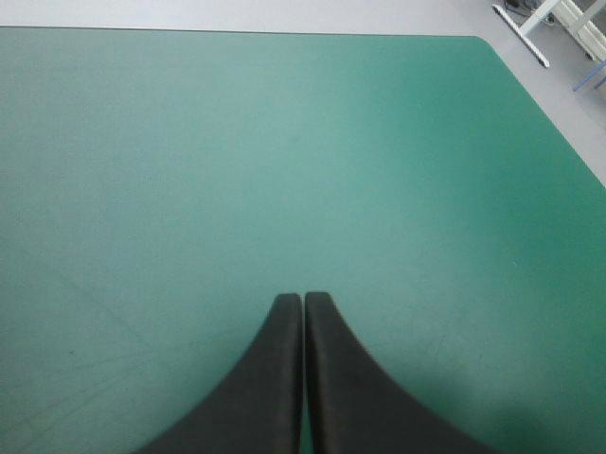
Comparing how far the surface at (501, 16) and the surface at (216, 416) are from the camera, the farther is the surface at (501, 16).
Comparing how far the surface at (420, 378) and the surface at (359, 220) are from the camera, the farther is the surface at (359, 220).
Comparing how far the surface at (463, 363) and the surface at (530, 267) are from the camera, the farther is the surface at (530, 267).
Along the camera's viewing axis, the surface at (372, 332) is 0.366m out.
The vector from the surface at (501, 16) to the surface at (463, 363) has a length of 0.665m.
